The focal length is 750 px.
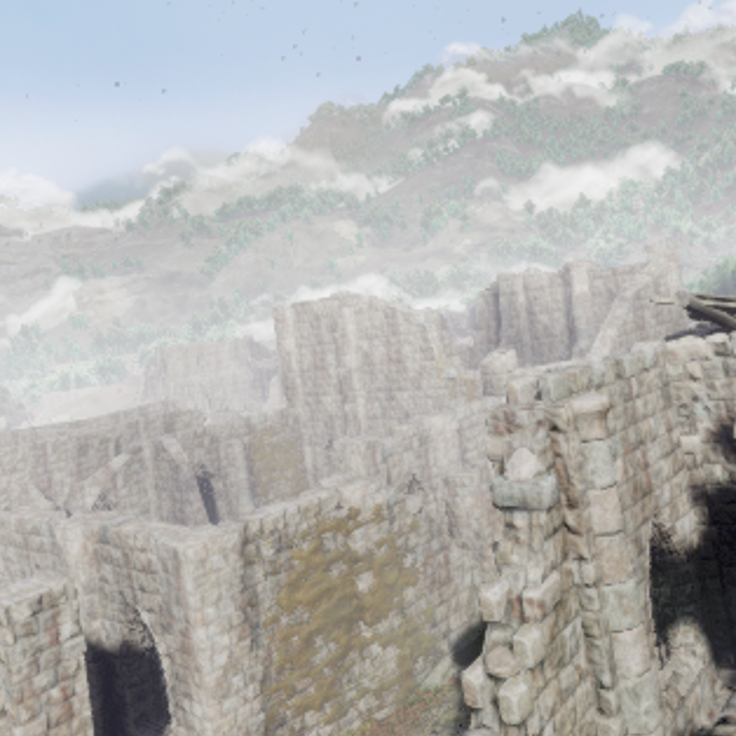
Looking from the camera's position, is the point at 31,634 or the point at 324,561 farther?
the point at 324,561

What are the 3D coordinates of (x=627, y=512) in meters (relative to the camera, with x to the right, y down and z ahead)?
(4.34, 2.36, 12.46)

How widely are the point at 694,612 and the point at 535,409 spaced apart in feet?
22.0

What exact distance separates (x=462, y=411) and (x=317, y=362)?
1312 centimetres

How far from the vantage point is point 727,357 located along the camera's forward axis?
567 inches

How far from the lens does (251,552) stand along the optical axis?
17.9 metres

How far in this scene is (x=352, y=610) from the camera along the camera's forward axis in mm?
20050

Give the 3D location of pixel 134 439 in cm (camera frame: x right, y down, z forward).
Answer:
(-1223, 365, 4165)

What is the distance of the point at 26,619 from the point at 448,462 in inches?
761

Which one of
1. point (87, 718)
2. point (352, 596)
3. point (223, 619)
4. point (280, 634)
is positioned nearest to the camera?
point (87, 718)

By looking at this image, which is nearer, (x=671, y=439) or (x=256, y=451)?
(x=671, y=439)

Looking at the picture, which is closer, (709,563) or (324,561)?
(709,563)

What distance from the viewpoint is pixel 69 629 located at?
14554 mm

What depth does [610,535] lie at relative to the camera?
10659 millimetres

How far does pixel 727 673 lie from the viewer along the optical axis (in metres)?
15.1

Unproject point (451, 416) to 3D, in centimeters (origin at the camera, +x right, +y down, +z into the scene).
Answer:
(357, 192, 3126)

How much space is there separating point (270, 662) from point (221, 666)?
1.58 metres

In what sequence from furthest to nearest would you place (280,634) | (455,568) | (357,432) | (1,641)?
(357,432) → (455,568) → (280,634) → (1,641)

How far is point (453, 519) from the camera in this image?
2460 cm

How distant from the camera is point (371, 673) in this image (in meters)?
20.2

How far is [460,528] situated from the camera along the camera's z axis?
80.2ft

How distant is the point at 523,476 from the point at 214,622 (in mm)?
9299

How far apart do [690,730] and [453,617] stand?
10.0 metres
